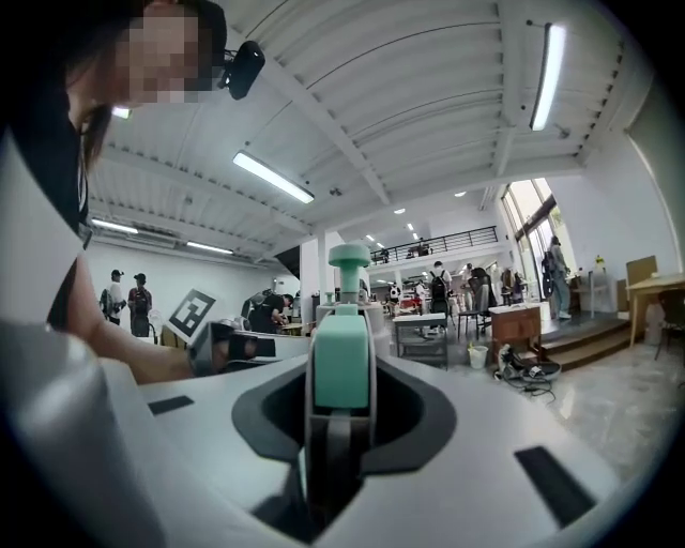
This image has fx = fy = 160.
the point at (323,356) distance from lens: 0.07 m
lens-to-mint trigger at (340,360) distance: 0.07 m
depth to the point at (483,332): 2.07 m
closer to viewer the point at (238,280) vs the point at (384,158): the point at (384,158)
camera range to the point at (221,176): 1.77 m
range the point at (303,261) to the mint trigger at (340,360): 4.07 m
